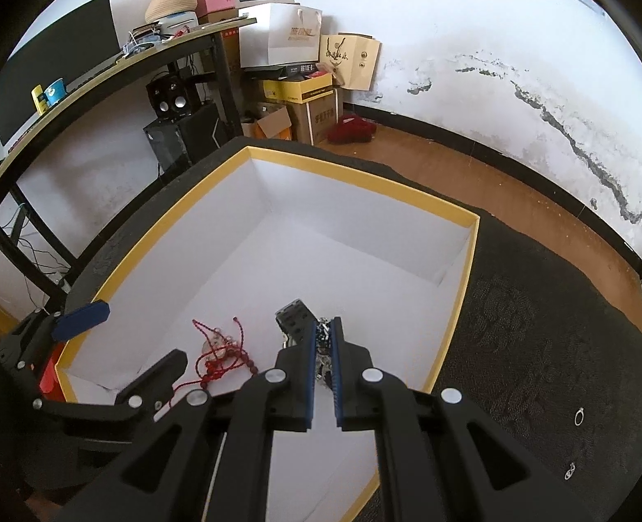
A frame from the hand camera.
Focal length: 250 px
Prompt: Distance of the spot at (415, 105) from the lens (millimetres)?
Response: The depth is 1175 mm.

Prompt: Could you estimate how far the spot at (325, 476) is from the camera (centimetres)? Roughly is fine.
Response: Somewhere near 15 cm.

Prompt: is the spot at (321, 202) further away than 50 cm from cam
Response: No

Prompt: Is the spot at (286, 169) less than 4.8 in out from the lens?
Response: No

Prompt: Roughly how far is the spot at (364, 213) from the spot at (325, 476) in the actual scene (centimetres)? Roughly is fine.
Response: The distance is about 24 cm.

